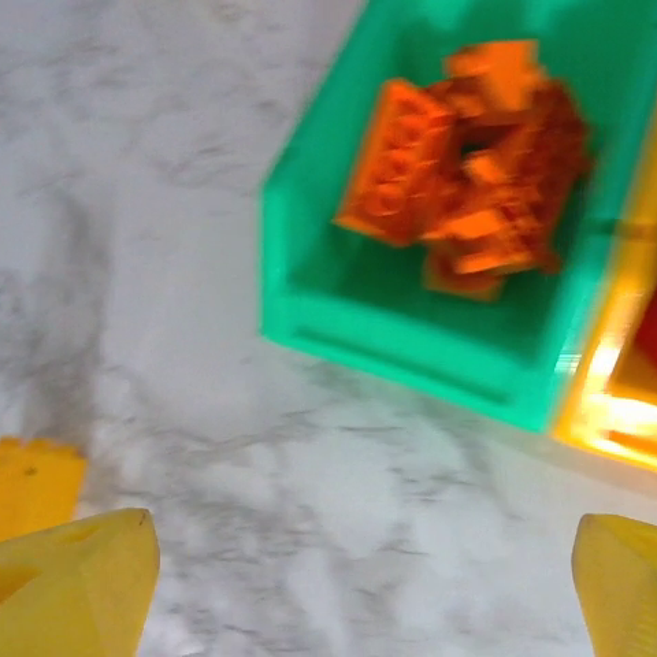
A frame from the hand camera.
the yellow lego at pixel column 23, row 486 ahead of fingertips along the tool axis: 10 centimeters.
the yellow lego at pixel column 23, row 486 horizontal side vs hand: Left.
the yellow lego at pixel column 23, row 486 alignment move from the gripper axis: Left by 14 centimeters, down by 7 centimeters.
